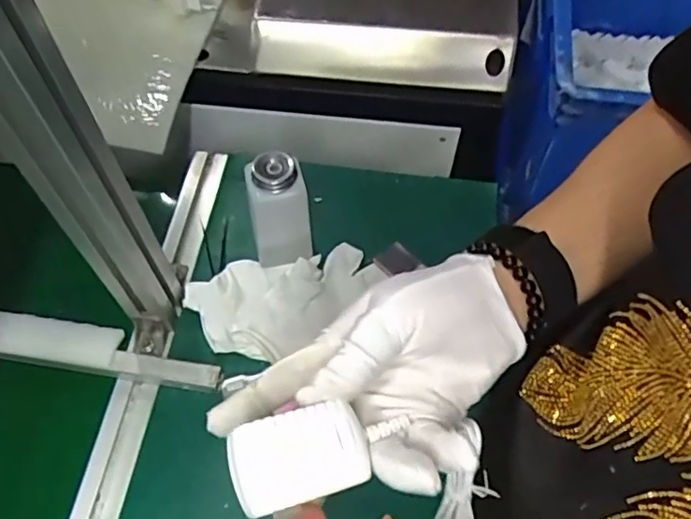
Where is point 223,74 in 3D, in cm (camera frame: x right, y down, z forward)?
(-13.9, -21.0, 67.3)

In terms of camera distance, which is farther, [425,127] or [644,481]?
[425,127]

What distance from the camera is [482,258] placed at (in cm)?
31.2

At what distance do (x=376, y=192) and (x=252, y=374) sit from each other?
24.3cm

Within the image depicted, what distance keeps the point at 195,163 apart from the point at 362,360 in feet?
1.495

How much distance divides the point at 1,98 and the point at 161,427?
0.310 metres

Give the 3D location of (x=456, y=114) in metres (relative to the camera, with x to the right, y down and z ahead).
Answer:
(0.129, -0.169, 0.707)

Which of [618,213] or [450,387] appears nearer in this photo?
[450,387]

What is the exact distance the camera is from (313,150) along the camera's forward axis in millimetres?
750

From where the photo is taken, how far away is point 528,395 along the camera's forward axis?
12.41 inches

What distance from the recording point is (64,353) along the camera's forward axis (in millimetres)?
532

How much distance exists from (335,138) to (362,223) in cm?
16.9

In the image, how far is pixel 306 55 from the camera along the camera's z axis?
0.902m

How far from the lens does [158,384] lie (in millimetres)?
531

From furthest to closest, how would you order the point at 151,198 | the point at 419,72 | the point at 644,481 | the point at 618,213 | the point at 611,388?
the point at 419,72, the point at 151,198, the point at 618,213, the point at 611,388, the point at 644,481

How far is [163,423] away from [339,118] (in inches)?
16.41

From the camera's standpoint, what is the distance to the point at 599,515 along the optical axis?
25.7 cm

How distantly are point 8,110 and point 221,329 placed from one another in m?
0.285

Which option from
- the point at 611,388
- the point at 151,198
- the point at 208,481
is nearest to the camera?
the point at 611,388

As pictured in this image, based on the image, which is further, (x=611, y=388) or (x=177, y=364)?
(x=177, y=364)

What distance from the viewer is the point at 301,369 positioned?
0.977ft

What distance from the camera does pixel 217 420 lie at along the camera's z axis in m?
0.303

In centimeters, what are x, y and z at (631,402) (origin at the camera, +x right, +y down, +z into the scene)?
(12.2, 6.1, 25.9)
